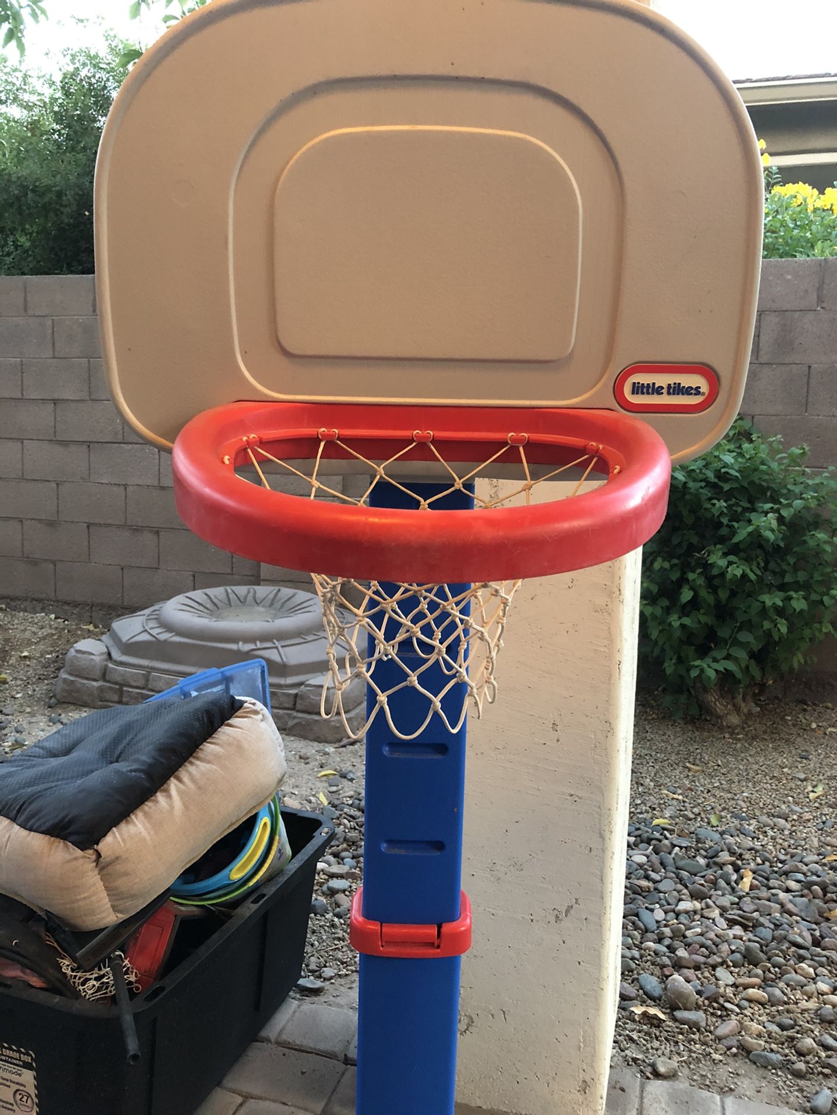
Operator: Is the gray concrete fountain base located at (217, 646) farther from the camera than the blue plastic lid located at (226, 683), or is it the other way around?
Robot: The gray concrete fountain base, it's more distant.
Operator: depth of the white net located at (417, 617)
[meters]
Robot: 0.95 m, roughly.
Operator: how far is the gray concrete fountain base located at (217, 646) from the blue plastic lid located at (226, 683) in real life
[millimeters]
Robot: Somewhere around 698 mm.
